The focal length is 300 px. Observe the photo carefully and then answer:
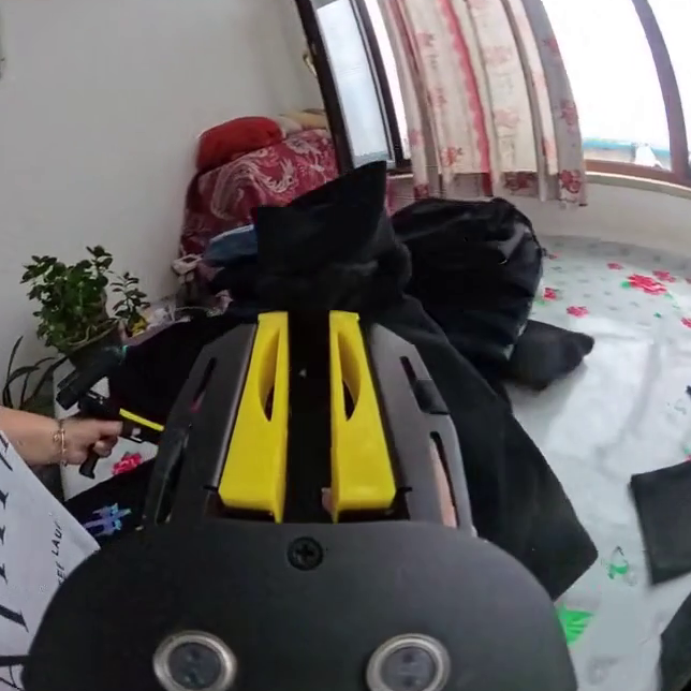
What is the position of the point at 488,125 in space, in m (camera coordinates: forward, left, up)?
(1.299, -0.850, 1.168)

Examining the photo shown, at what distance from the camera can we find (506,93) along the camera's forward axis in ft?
3.76

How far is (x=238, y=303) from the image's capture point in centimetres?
93.4

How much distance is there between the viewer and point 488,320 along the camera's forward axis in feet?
2.00

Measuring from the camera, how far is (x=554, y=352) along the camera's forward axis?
0.63 metres

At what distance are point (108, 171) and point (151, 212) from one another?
0.33m

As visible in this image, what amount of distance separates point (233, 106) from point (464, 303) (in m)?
1.84

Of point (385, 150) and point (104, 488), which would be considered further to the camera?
point (385, 150)

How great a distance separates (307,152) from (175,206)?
2.635ft

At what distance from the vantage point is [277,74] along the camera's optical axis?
60.57 inches

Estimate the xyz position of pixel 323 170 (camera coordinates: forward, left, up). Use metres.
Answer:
(1.421, 0.090, 0.925)

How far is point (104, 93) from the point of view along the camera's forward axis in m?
0.81

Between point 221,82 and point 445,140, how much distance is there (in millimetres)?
1410

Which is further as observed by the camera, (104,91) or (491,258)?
(104,91)

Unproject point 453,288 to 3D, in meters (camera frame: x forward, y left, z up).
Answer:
(0.634, -0.238, 0.120)

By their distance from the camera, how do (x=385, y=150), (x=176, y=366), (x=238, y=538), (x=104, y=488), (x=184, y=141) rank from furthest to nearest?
(x=385, y=150)
(x=184, y=141)
(x=176, y=366)
(x=104, y=488)
(x=238, y=538)

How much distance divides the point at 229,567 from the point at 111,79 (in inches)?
75.29

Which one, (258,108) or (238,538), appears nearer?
(238,538)

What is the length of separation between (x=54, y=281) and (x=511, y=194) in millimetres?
2250

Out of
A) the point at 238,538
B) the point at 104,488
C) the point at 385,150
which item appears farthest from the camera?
the point at 385,150

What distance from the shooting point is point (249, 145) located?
124.9cm

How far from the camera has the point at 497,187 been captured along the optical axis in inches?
58.19

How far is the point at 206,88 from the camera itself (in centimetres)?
122.8
